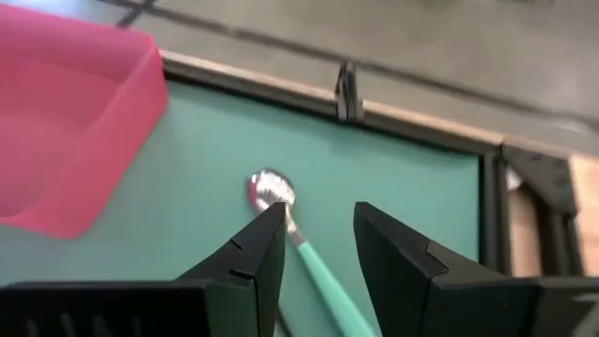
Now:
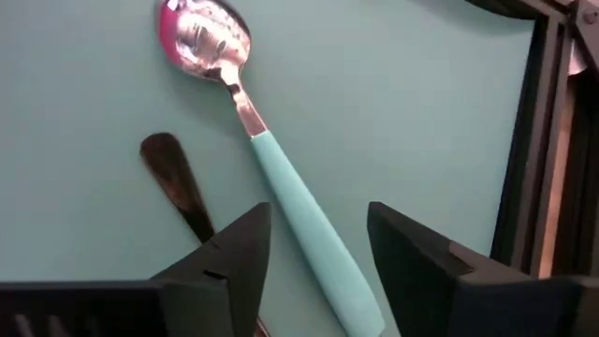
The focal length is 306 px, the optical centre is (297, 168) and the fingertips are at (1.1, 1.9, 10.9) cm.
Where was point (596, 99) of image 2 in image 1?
[540, 203]
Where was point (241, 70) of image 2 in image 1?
[291, 208]
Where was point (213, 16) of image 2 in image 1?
[274, 180]
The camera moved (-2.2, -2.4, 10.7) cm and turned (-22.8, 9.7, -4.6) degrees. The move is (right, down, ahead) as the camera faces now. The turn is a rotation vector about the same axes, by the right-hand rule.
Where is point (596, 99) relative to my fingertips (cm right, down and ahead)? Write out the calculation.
Match in image 1: (540, 203)
Lens distortion: small
With the camera's turn undone = (540, 203) rotated by (22.8, -9.7, 4.6) degrees = (470, 98)
Shift in x = 470 - 596 = -126 px
Pixels from centre = 470 - 297 = 173 px
Depth = (focal length * move right - pixels from centre * move ahead) / shift = (306 * (-2.2) - 173 * 10.7) / (-126) = (-673.2 - 1851.1) / (-126) = -2524.3 / (-126) = 20.0 cm
Right of the camera ≈ 19.8 cm
Down from the camera ≈ -4.5 cm
Offset = (right, down, depth) - fingertips = (19.8, -4.5, 20.0) - (1.1, 1.9, 10.9) = (18.7, -6.4, 9.1) cm
Between the fingers? no
